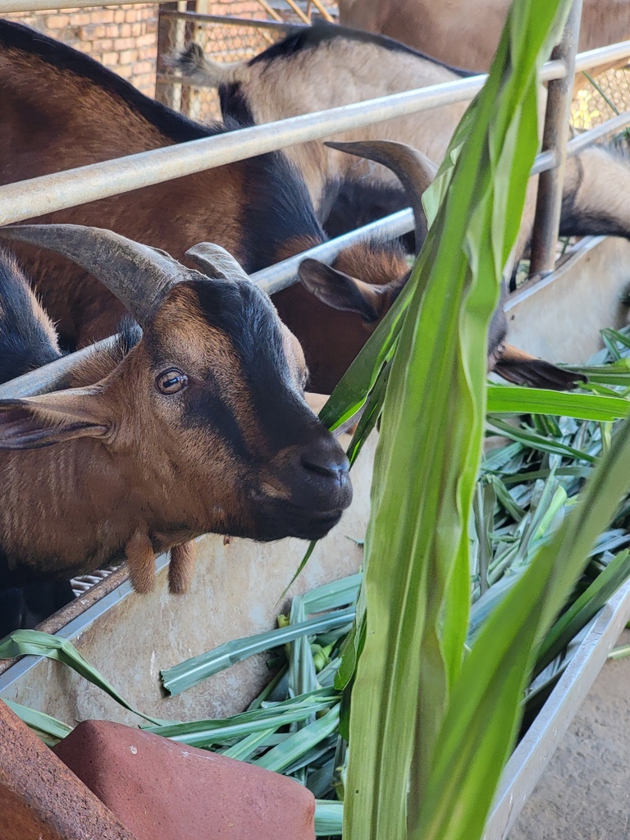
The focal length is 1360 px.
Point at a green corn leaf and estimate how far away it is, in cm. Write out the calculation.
Location: (245, 651)
Edges: (163, 681), (353, 610)
Apparent size = √((353 − 163)² + (681 − 610)²) = 203 px
True size ≈ 20.0 cm
Distance from the camera = focal length × true size / apparent size = 1360 × 20.0 / 203 = 134.0 cm
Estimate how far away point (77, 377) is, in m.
1.17
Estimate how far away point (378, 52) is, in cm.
197.6
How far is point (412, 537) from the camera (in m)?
0.84
